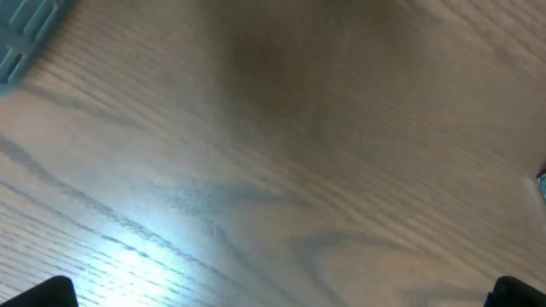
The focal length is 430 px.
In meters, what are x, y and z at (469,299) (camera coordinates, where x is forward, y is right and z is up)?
(0.362, 0.170, -0.126)

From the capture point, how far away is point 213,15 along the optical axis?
0.328m

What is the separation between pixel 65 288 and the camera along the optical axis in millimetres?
95

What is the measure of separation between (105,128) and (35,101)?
0.053m

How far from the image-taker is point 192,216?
329 mm

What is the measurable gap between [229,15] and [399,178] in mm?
190

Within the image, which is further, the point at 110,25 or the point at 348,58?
the point at 348,58

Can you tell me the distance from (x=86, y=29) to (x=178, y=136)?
10.4 centimetres

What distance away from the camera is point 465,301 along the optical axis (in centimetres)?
36.2

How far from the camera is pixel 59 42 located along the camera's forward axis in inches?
12.32

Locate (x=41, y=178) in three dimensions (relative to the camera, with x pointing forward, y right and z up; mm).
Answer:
(313, -171, -18)

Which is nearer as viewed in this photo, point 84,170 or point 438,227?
point 84,170

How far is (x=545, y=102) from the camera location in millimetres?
368

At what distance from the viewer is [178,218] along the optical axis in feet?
1.074

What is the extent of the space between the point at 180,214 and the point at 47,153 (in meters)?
0.107

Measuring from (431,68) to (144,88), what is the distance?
23.4cm

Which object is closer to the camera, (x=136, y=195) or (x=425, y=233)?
(x=136, y=195)

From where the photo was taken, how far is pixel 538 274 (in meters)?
0.371

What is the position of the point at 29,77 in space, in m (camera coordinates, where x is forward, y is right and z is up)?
(0.310, -0.178, 0.055)

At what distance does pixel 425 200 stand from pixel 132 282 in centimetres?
24.4

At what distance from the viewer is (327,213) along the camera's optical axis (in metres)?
0.343
